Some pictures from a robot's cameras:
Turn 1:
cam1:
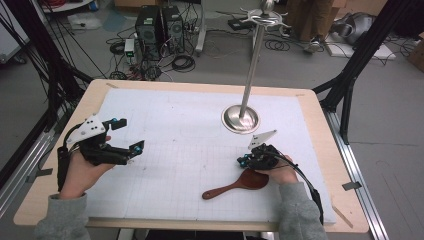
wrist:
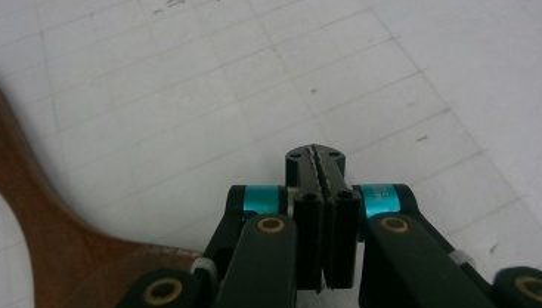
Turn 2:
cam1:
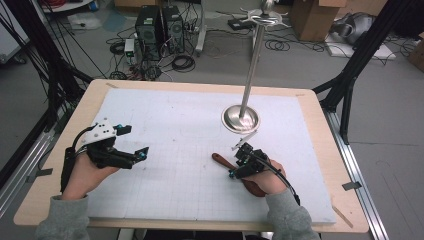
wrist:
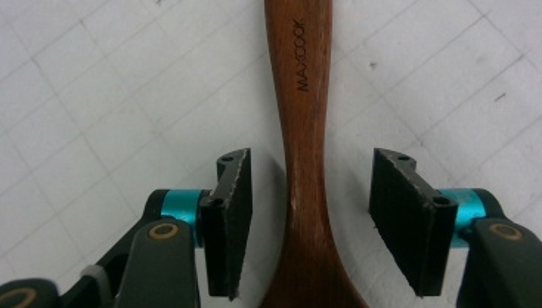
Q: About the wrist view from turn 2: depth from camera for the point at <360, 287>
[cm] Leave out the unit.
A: 10.3
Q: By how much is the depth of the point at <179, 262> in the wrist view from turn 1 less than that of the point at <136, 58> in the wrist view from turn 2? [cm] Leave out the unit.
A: 3.9
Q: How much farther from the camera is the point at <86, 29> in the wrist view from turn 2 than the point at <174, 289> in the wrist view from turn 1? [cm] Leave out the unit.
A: 7.8
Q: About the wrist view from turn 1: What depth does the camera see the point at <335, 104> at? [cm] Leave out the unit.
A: 12.5
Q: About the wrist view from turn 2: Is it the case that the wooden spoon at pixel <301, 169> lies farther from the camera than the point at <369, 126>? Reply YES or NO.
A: NO
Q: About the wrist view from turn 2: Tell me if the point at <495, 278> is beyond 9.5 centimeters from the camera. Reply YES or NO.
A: NO
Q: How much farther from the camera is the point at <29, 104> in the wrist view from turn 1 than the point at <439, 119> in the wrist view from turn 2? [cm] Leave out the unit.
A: 2.9
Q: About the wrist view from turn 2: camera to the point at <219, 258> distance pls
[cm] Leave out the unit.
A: 7.0
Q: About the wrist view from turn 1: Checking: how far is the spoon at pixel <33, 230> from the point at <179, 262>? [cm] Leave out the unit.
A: 5.6
